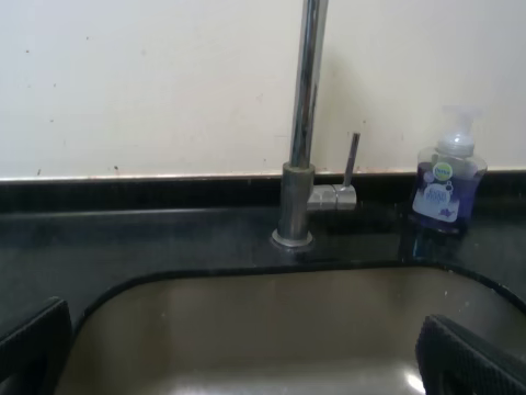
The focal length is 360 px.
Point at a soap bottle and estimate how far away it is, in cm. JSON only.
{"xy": [450, 169], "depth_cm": 45.0}
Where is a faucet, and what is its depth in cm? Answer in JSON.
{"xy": [305, 196], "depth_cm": 40.8}
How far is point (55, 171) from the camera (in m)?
0.467
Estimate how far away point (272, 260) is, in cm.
40.1
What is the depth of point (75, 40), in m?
0.404
